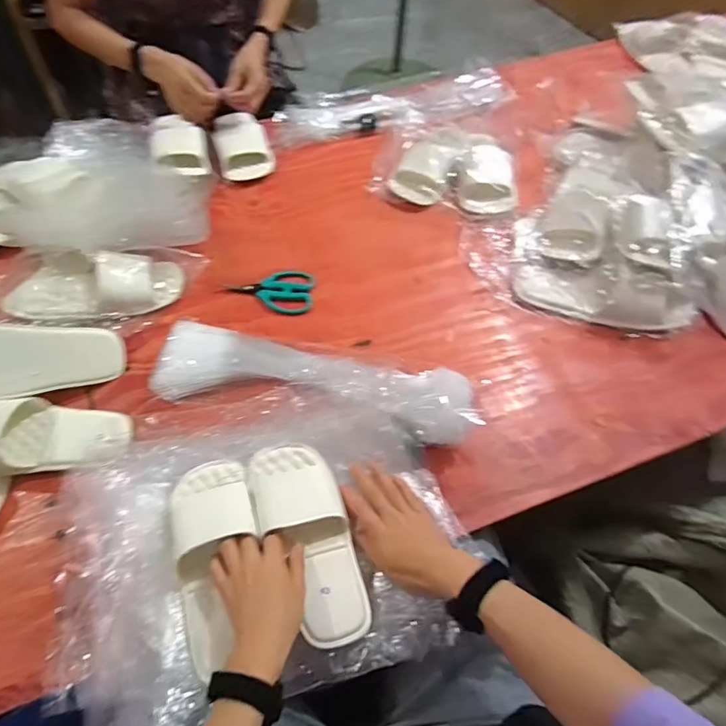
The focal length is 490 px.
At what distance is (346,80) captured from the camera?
2.085m

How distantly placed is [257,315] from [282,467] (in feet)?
0.843

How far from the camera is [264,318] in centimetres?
73.3

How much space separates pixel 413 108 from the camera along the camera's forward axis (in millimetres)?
1002

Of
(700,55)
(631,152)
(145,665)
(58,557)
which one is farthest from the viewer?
(700,55)

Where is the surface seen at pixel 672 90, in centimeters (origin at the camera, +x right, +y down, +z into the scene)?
(53.1, -47.1, 92.6)

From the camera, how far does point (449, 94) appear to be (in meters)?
1.050

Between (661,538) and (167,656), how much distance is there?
0.686 metres

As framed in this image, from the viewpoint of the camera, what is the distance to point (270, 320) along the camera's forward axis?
28.71 inches

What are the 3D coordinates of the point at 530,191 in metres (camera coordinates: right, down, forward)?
(0.299, -0.308, 0.934)

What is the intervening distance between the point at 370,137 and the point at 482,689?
3.065 feet

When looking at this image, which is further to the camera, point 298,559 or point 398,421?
point 398,421

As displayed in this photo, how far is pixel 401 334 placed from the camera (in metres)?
0.734

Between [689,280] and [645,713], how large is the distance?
55.0cm

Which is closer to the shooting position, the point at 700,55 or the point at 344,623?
the point at 344,623

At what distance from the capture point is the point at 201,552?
510 mm

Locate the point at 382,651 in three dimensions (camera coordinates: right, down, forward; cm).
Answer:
(1.9, 28.9, 48.6)

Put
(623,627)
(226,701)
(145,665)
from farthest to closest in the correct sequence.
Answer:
(623,627) > (145,665) > (226,701)

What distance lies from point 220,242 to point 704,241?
28.24 inches

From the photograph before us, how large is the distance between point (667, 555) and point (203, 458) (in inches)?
26.22

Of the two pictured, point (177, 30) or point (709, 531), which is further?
point (177, 30)

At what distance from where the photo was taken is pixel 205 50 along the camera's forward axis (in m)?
0.979

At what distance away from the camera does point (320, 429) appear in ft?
2.029
